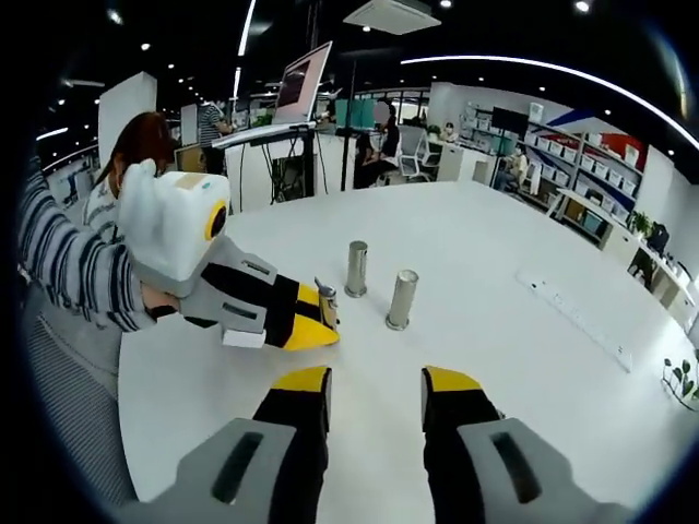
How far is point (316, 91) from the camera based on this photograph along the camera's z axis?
1.429 feet

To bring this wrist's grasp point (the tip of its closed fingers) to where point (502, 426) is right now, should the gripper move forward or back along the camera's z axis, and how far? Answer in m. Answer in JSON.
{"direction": "back", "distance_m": 0.075}

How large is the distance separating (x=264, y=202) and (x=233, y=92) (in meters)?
3.67

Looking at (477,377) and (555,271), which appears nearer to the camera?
(477,377)

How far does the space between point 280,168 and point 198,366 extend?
89.48 inches

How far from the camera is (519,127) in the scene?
8.092 ft

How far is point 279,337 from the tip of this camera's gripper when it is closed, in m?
0.07

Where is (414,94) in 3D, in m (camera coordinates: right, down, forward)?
(1.310, -4.465, 4.656)

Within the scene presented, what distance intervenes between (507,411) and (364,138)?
2448 mm

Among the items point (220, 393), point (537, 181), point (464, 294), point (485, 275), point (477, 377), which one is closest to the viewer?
point (220, 393)

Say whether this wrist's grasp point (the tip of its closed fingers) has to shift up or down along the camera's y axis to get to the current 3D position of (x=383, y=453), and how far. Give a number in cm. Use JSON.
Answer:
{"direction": "down", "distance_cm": 7.8}

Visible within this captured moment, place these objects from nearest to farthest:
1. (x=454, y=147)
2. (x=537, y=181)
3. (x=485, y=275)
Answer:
(x=485, y=275)
(x=454, y=147)
(x=537, y=181)

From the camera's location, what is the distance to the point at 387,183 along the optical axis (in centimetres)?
253.5

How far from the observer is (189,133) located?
122.89 inches

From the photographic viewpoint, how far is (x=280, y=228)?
39.4 cm

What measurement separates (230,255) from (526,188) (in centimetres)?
467.5

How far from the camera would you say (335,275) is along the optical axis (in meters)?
0.30

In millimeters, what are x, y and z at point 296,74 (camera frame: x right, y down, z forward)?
(-207, -593, 506)

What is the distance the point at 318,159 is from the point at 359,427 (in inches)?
80.96

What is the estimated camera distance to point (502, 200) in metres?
0.72

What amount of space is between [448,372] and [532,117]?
5.73m

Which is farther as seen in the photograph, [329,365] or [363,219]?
[363,219]

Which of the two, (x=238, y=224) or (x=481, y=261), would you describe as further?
(x=238, y=224)

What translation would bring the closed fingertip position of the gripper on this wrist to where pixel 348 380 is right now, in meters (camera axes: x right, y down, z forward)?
(-0.017, 0.037, 0.058)

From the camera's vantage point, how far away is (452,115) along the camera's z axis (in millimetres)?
4520

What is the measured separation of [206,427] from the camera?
4.81 inches

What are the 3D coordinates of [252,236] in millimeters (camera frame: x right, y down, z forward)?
(-192, -53, 367)
